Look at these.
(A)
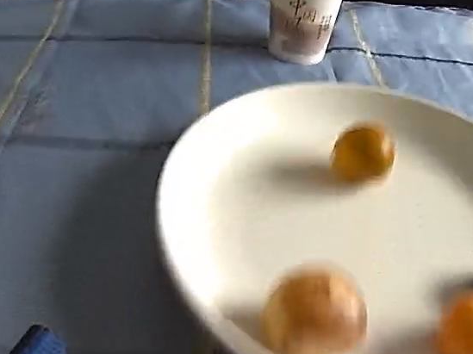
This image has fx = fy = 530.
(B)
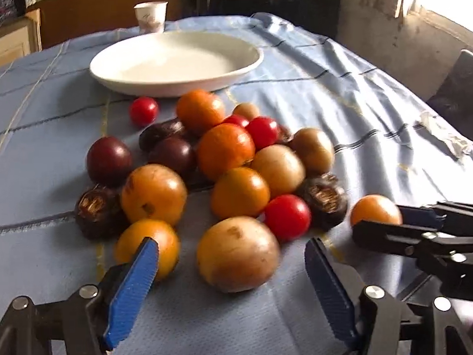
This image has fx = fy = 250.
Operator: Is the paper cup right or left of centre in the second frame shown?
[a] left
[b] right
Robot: a
